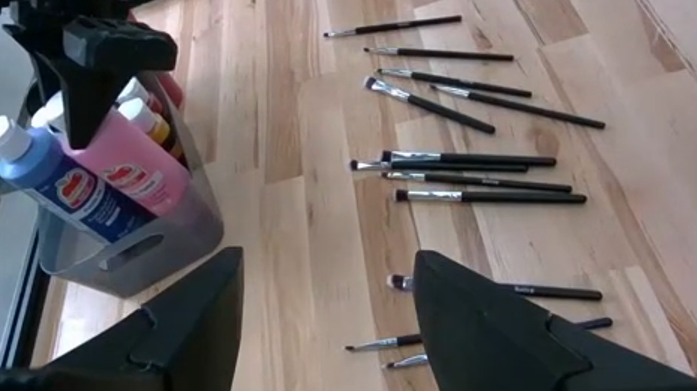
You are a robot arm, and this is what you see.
Operator: Figure out whether the white cap at [5, 138] lies left or right of the hand.
[a] right [b] left
Robot: b
Operator: After a 40 cm push forward along its pointing axis, is the end effector still shy of the pink paint bottle at [122, 155]?
[a] Yes [b] No
Robot: b
Operator: Tell the distance of the fingers tips to the grey bin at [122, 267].
[a] 54.8 cm [b] 31.8 cm
Robot: b
Operator: With respect to the gripper, is the pink paint bottle at [122, 155] located on the left or on the right?
[a] right [b] left
Robot: b
